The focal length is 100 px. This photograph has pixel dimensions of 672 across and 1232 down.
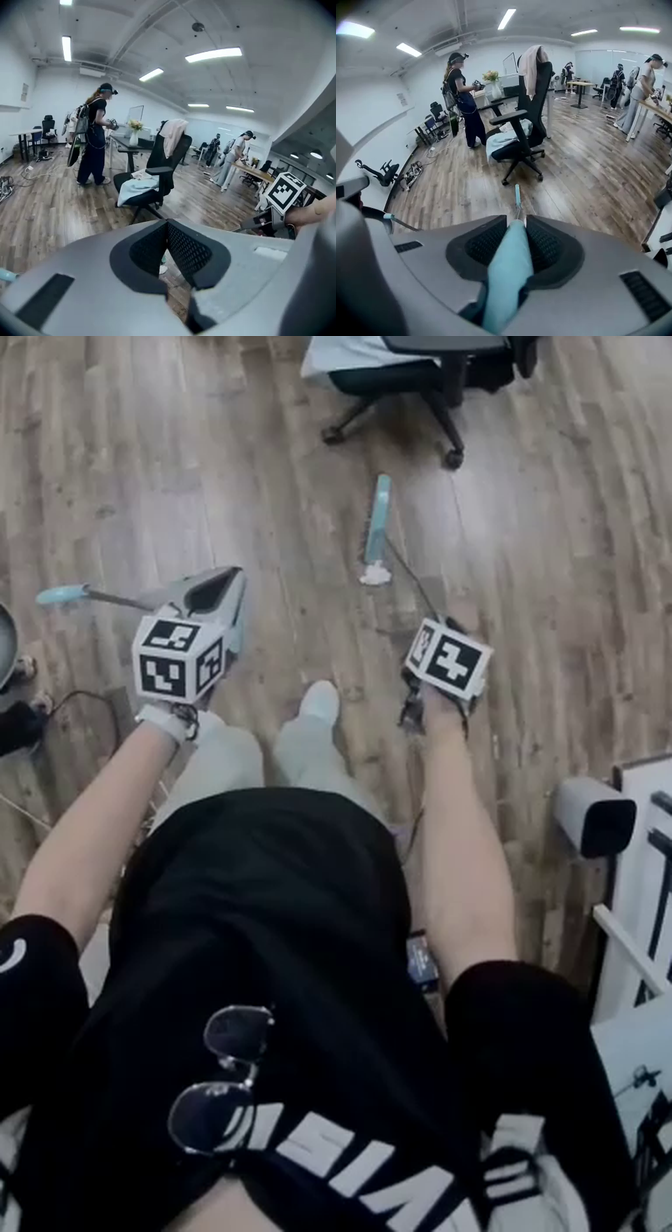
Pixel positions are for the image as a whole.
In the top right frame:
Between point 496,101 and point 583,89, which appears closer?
point 496,101

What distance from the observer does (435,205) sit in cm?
119.7

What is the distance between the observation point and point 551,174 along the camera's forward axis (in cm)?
101.7

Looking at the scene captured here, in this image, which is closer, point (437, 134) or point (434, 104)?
point (437, 134)

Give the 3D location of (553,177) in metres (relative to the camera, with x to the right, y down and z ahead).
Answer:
(0.535, 0.106, 0.990)

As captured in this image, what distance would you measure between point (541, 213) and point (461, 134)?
8.979 ft

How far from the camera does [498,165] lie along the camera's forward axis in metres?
1.363

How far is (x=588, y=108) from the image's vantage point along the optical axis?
6.563 ft

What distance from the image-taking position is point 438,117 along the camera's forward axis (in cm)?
363.0

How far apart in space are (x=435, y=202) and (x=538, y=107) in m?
1.631

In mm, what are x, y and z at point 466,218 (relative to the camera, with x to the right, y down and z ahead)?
(-395, 526, 960)

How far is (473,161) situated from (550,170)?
3.807 feet

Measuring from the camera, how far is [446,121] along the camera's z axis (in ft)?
12.909

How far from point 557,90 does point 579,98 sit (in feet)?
8.417

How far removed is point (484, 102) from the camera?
12.924ft

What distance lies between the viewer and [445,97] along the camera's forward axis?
1132 mm

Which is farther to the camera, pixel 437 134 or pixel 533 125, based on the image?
pixel 437 134

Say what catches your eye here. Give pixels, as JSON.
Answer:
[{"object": "broom handle", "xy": [506, 282]}]
